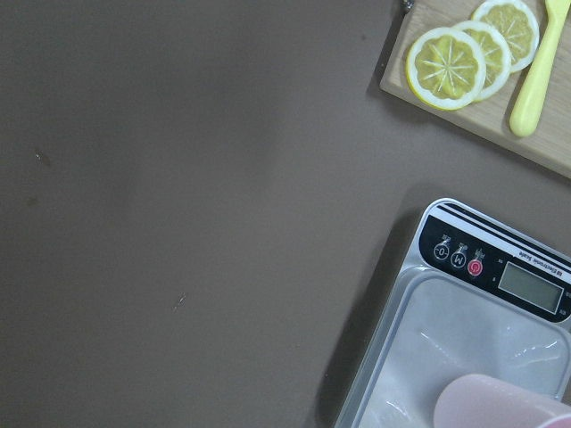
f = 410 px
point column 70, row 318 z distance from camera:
271 mm
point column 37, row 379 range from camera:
267 mm
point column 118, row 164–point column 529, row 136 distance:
300 mm
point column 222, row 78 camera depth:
288 mm
